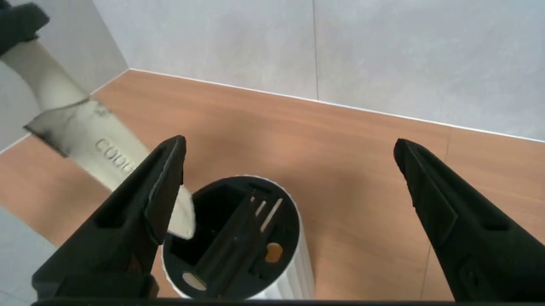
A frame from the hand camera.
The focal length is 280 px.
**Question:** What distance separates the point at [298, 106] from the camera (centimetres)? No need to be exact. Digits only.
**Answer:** 76

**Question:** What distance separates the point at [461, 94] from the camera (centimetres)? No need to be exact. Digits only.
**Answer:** 56

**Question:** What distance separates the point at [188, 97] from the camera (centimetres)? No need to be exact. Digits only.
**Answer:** 90

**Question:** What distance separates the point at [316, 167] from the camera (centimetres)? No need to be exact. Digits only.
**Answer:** 62

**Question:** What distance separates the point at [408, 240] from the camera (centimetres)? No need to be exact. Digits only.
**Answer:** 47

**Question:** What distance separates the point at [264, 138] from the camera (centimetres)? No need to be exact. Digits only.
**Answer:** 72

